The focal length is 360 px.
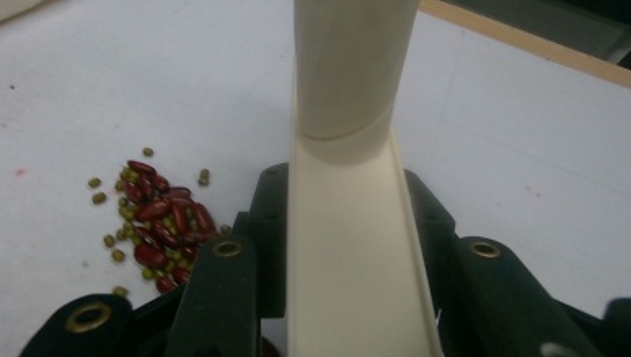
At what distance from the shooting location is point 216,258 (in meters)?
0.069

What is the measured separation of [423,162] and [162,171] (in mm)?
146

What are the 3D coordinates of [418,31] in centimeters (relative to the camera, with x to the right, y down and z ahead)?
(9.0, -12.9, 31.5)

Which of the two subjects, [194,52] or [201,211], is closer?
[201,211]

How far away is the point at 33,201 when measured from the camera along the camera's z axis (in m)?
0.150

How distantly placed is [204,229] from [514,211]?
6.67 inches

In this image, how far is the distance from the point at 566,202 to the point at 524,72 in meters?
0.142

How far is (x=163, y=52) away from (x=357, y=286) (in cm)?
21.8

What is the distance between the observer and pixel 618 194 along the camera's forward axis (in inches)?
9.14

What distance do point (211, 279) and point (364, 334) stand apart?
0.100 ft

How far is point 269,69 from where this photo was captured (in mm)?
241

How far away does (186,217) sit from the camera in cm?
15.4

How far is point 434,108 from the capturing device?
0.250 meters

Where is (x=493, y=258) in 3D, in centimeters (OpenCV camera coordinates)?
(3.4, 1.5, 6.9)

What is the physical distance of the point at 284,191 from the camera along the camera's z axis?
9.3 cm

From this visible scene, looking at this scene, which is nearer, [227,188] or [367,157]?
[367,157]

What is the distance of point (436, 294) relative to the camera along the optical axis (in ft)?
0.250

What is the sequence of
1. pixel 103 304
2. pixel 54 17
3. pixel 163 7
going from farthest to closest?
pixel 163 7, pixel 54 17, pixel 103 304

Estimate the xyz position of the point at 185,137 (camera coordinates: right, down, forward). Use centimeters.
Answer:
(-7.0, -2.2, 18.9)

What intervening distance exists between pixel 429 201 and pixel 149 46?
21.9 centimetres

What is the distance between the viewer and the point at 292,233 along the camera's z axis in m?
0.080

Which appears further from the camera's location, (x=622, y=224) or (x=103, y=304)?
(x=622, y=224)

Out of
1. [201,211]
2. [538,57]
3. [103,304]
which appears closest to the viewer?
[103,304]
